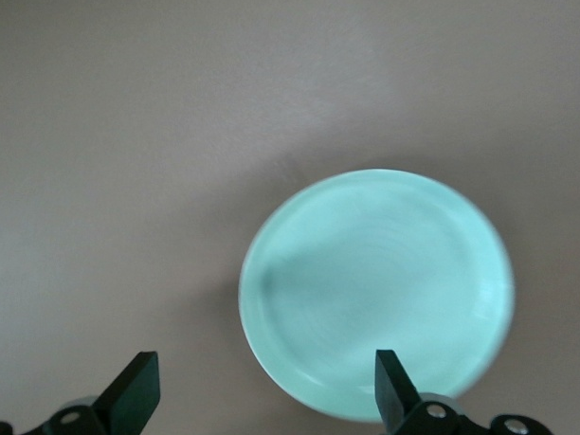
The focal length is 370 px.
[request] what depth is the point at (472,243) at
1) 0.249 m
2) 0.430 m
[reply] 1) 0.249 m
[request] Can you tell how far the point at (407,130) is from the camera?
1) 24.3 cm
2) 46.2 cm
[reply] 1) 24.3 cm
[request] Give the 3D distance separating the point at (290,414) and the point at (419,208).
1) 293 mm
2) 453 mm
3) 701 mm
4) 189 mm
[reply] 4) 189 mm
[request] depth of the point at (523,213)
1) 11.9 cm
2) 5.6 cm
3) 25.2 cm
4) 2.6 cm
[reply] 3) 25.2 cm
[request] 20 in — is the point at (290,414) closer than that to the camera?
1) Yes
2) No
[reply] 1) Yes
